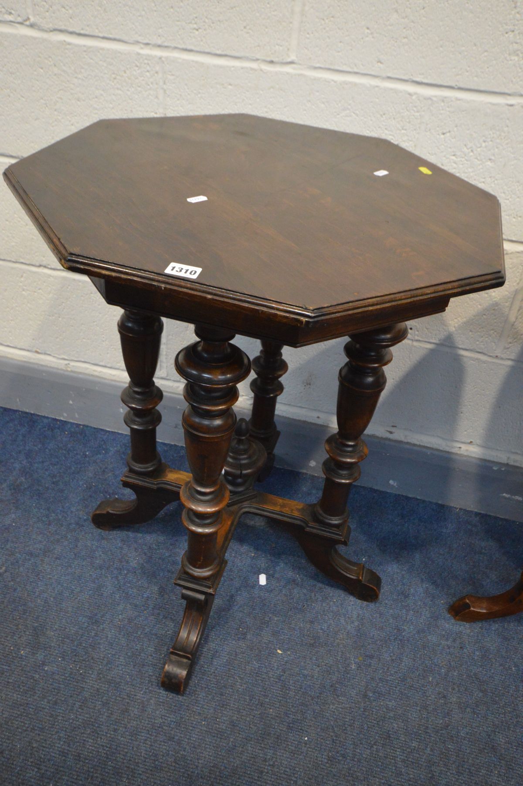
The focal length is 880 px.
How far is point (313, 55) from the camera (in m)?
1.44
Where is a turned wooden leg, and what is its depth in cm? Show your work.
Location: (205, 482)
Edges: (183, 689), (215, 328)
Apparent size = sqrt((215 - 183)**2 + (689 - 328)**2) = 362 px
Physical size ~ 50.3 cm
Distance from the camera = focal length * physical size / apparent size = 880 * 50.3 / 362 = 122.3 cm
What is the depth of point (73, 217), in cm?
107.5
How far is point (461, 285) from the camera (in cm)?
105.8
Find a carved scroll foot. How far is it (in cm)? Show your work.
Location: (186, 640)
Edges: (171, 690), (201, 592)
Apparent size = sqrt((201 - 171)**2 + (690 - 592)**2) = 102 px
Physical size ~ 16.0 cm
Distance from the camera = focal length * physical size / apparent size = 880 * 16.0 / 102 = 138.0 cm
